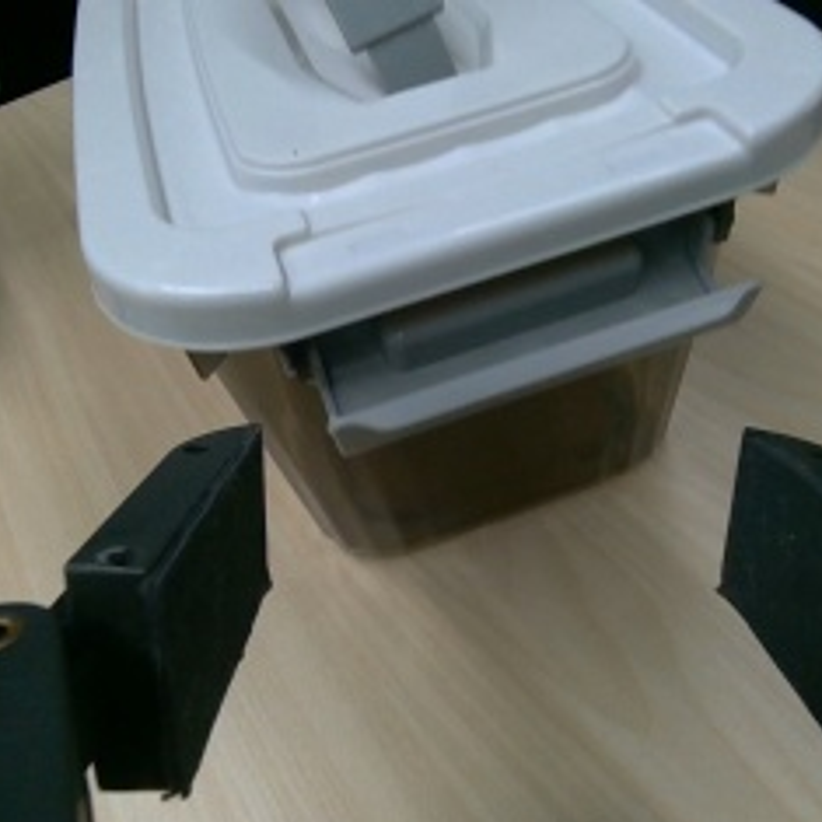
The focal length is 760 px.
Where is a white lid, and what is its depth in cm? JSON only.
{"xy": [568, 134], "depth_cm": 16.5}
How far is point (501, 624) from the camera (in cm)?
23.1
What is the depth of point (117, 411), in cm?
32.0
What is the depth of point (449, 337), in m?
0.152
